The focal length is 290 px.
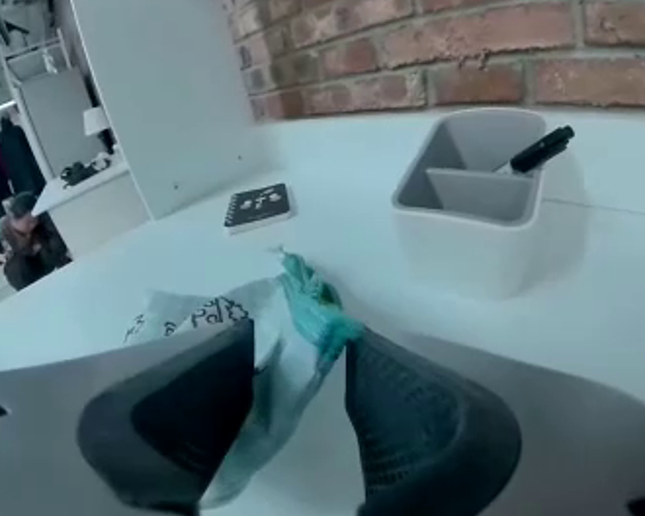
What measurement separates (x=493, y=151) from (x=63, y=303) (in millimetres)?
463

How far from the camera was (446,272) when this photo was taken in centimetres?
18.8

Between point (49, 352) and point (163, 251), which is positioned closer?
point (49, 352)

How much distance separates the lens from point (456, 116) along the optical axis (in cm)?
22.3

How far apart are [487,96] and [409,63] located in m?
0.108

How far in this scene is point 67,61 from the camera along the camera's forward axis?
169.0 cm

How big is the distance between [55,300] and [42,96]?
2417mm

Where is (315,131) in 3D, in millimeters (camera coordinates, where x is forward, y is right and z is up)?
(384, -8, 175)

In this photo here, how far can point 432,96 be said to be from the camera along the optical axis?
0.325 metres

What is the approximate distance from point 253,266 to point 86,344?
0.166 meters

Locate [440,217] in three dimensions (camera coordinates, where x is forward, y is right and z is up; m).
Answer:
(0.166, 0.069, 0.021)

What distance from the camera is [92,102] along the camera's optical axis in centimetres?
173.4

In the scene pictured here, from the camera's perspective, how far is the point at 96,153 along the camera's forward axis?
6.062ft

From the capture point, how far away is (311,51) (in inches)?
15.34

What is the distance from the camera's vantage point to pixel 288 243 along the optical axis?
28.5 cm

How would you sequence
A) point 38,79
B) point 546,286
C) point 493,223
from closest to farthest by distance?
1. point 493,223
2. point 546,286
3. point 38,79

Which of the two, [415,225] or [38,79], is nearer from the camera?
[415,225]

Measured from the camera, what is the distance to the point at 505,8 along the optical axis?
0.680 ft

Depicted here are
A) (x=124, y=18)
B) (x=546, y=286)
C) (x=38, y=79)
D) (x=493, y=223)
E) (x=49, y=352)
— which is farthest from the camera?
(x=38, y=79)

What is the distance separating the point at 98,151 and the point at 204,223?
7.624ft

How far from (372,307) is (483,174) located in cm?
11.6

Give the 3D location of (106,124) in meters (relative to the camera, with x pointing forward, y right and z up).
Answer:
(1.645, -1.568, 0.888)

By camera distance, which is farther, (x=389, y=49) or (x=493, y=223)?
(x=389, y=49)
